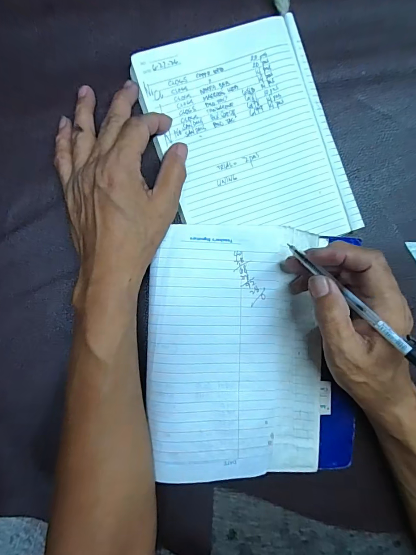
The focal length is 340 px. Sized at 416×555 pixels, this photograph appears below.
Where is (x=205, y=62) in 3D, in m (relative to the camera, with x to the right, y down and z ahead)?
(-0.002, -0.184, 0.289)

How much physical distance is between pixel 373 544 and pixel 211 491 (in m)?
0.17

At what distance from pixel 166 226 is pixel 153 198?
0.077ft

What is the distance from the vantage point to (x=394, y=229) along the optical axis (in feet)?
1.04

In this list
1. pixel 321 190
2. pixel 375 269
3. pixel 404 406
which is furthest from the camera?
pixel 321 190

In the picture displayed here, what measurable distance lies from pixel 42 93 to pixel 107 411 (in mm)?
261

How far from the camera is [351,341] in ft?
0.77

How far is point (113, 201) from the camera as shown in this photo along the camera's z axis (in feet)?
0.79

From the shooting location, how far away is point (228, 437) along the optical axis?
282 millimetres

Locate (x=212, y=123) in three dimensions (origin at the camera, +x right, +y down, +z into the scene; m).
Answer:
(0.004, -0.134, 0.294)

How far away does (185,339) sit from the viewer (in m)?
0.28

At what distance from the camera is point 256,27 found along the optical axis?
0.952 ft

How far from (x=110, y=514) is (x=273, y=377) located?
0.16 m

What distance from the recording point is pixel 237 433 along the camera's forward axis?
28.3cm

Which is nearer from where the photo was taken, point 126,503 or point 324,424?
point 126,503

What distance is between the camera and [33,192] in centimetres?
28.5

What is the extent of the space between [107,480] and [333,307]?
19.9 cm

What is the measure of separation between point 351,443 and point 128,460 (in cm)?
20.0

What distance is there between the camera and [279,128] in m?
0.30

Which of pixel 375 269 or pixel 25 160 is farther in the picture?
pixel 25 160

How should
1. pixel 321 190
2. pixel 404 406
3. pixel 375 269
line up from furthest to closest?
pixel 321 190 > pixel 404 406 > pixel 375 269

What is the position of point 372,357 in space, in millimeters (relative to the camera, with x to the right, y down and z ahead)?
(115, 56, 237)

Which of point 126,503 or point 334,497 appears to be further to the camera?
point 334,497
